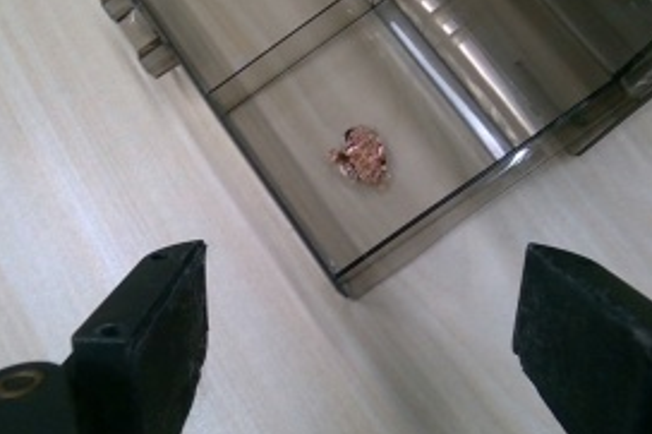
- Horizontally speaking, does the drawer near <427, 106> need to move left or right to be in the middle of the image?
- left
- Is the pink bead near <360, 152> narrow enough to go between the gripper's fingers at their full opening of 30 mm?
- yes
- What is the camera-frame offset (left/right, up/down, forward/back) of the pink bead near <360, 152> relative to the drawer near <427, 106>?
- 23 mm left, 16 mm down, 4 mm back
